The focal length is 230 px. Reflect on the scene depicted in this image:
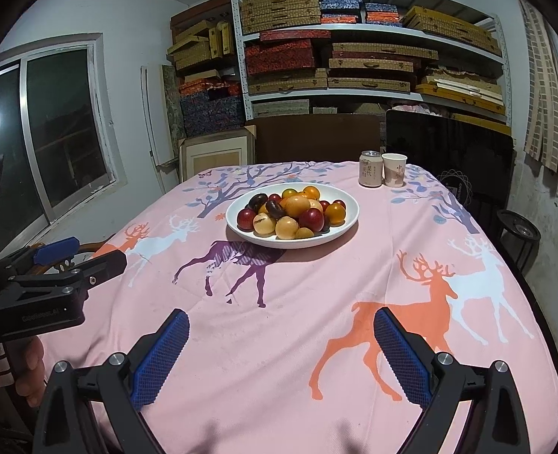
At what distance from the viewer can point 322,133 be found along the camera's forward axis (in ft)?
4.587

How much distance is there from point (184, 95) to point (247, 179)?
1444 millimetres

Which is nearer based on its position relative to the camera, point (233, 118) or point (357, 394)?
point (357, 394)

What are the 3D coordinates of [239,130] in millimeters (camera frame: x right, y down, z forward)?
(-275, -675, 1502)

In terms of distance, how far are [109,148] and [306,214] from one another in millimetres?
1521

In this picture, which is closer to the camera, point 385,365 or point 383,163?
point 385,365

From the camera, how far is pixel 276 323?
0.253 meters

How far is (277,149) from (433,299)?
56.22 inches

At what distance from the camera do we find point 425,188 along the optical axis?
54.0 cm

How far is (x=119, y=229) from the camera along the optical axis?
4.184ft

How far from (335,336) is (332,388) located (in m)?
0.058

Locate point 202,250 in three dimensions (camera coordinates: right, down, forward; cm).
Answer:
(-14.0, 4.2, 40.7)

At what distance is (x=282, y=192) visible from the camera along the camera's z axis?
50.3cm

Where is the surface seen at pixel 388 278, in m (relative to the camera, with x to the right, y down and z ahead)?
(0.147, 0.067, 0.281)

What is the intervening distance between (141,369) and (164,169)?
184.9 cm

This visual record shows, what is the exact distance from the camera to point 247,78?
134.9 centimetres

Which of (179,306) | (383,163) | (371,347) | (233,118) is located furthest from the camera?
(233,118)

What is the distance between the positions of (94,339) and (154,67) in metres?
1.852

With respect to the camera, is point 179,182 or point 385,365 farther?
point 179,182

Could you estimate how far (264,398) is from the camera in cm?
16.9

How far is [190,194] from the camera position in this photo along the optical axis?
2.198 ft

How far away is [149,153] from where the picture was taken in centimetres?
145.6

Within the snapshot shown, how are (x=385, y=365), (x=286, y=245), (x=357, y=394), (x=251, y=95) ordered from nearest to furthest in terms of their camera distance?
(x=357, y=394) < (x=385, y=365) < (x=286, y=245) < (x=251, y=95)
